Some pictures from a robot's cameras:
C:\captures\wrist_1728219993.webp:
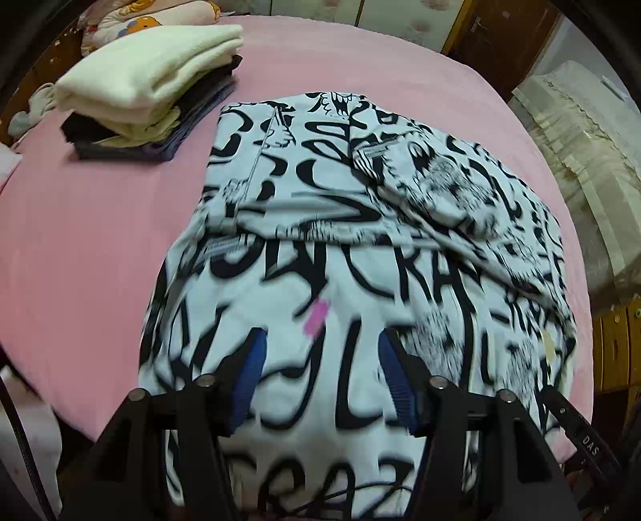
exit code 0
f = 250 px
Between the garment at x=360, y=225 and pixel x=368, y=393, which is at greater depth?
The garment at x=360, y=225

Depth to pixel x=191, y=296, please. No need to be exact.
Around 22 centimeters

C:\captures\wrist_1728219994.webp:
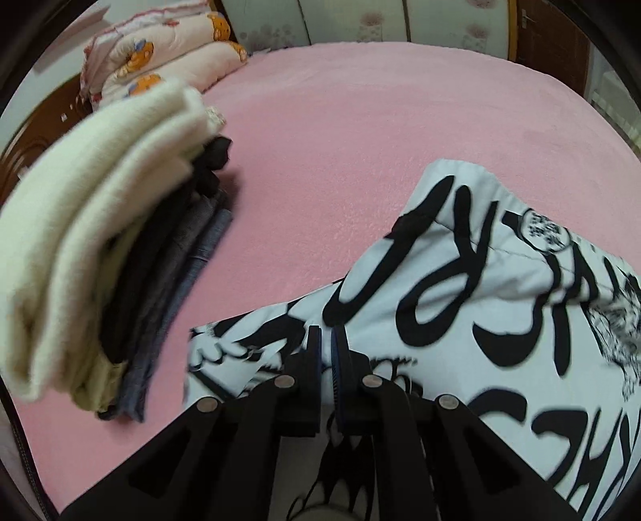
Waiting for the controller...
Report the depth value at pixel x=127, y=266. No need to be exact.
Around 15 centimeters

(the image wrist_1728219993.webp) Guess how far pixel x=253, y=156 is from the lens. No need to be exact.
Around 28 centimeters

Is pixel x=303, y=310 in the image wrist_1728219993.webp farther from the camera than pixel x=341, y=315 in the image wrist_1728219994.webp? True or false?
True

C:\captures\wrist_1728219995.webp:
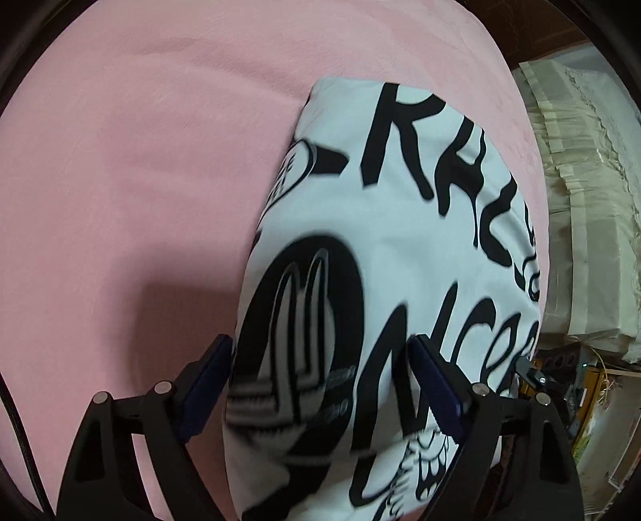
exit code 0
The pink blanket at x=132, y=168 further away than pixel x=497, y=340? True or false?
False

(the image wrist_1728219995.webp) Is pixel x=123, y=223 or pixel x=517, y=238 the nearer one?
Pixel x=123, y=223

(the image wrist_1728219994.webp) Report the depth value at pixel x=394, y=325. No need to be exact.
Around 14 centimeters

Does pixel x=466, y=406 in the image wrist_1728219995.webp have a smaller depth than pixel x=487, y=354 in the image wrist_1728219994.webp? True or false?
True

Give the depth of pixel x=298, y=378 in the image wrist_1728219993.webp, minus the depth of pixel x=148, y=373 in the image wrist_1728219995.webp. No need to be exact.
9 centimeters

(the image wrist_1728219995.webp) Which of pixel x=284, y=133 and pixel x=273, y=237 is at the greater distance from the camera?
Pixel x=284, y=133

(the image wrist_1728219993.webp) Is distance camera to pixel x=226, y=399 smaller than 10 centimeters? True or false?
True

